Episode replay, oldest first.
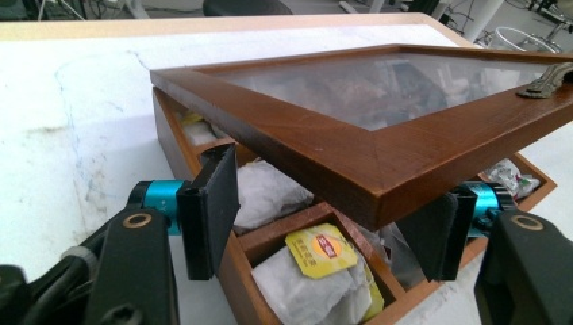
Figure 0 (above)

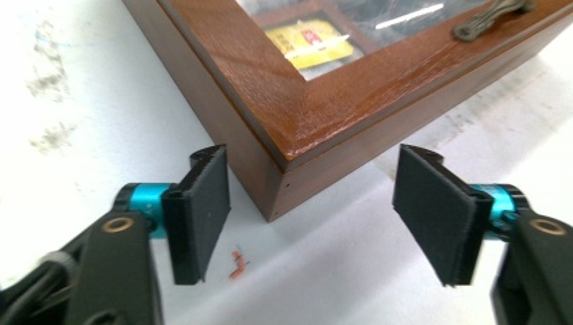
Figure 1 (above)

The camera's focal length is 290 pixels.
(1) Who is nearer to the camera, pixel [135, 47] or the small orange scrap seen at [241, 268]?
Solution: The small orange scrap seen at [241, 268].
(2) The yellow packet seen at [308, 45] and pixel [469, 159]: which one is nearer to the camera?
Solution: The yellow packet seen at [308, 45].
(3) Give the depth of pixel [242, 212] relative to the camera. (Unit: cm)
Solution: 13.7 cm.
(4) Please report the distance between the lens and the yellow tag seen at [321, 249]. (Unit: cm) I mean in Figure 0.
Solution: 15.0 cm.
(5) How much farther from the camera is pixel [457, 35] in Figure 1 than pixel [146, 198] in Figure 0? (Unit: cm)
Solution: 4.6 cm.
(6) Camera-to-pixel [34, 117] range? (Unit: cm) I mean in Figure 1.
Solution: 14.4 cm.
